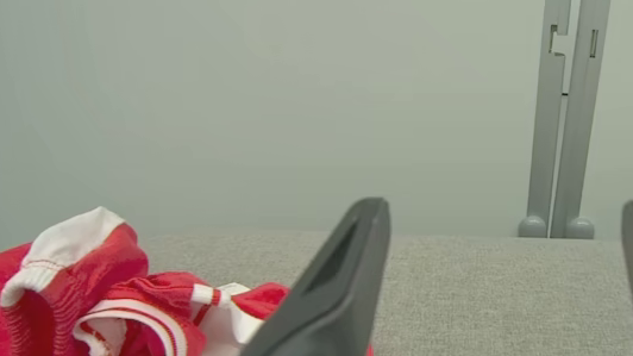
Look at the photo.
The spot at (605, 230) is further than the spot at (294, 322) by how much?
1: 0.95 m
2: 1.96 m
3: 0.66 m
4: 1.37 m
3
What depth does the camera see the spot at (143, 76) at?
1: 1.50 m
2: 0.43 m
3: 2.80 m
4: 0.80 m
4
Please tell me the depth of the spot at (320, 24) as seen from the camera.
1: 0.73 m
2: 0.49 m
1
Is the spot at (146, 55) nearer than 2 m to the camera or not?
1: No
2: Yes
2
